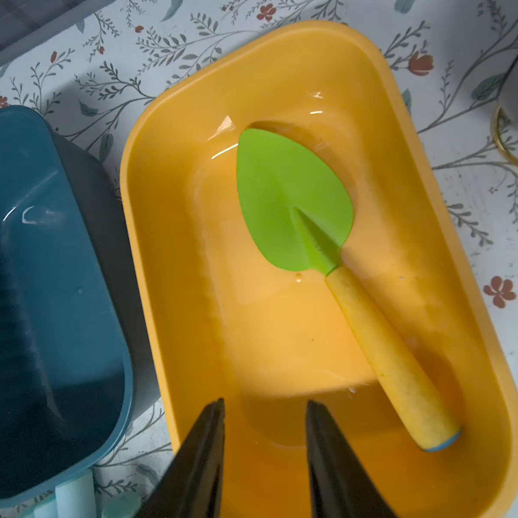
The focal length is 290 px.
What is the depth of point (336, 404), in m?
0.194
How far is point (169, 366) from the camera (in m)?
0.166
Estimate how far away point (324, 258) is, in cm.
19.3
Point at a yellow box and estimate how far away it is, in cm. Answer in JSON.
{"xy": [172, 278], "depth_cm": 19.3}
